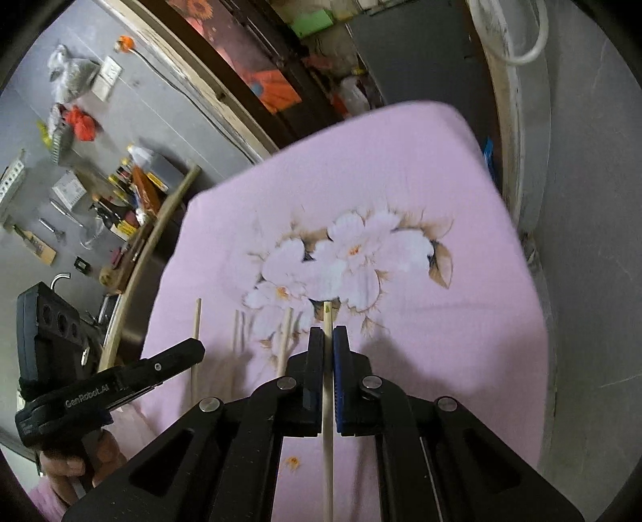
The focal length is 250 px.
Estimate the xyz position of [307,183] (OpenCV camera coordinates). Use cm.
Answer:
(-1.7, -9.8, 26.5)

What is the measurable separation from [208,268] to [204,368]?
0.452ft

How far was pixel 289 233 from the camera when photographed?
0.242 metres

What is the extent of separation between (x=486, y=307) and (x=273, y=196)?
0.847 feet

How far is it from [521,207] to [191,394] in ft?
3.267

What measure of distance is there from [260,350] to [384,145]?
0.226 m

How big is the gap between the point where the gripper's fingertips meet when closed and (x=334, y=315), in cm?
3.9

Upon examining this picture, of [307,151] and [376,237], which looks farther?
[307,151]

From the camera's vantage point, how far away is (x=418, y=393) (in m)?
0.111

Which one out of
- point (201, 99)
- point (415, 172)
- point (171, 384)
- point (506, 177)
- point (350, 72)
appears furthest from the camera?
point (350, 72)

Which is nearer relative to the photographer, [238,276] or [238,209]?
[238,276]

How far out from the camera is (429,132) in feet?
0.652

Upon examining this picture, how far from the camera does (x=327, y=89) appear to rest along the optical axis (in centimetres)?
120.5

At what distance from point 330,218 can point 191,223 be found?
30.2 cm

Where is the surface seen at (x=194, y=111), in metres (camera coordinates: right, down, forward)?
(-0.368, -0.458, 0.527)

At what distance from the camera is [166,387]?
229mm

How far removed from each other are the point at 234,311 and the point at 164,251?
27.21 inches

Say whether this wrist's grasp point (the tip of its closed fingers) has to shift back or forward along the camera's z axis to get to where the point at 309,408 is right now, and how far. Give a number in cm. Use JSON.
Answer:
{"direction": "back", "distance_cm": 6.2}

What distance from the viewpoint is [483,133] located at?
753mm

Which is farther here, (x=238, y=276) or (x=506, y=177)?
(x=506, y=177)

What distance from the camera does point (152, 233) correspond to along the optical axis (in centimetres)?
59.9

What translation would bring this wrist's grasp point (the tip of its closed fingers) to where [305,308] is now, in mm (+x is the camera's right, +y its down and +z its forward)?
(-14, -8, 54)

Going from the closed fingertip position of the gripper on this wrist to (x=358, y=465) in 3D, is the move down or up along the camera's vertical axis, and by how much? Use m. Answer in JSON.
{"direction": "down", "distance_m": 0.069}

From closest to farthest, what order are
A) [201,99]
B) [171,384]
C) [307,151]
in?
[171,384] < [307,151] < [201,99]

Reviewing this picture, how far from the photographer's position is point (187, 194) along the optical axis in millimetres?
762

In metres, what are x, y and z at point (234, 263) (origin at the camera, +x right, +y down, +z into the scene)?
(-0.101, -0.009, 0.268)

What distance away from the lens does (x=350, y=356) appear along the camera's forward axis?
9.1 cm
